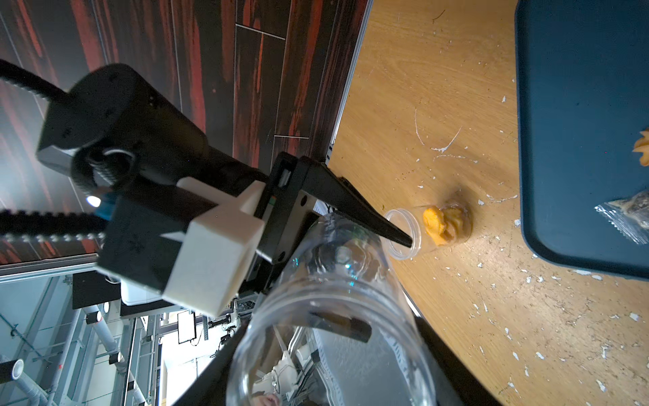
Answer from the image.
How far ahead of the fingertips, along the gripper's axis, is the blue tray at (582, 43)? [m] 0.213 m in the pointing direction.
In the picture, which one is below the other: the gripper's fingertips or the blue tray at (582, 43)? The gripper's fingertips appear below the blue tray at (582, 43) in the picture.
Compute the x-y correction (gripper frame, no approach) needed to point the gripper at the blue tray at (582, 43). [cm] It's 25.7 cm to the right and 12.0 cm up in the gripper's frame.
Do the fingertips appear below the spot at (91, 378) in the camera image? No.
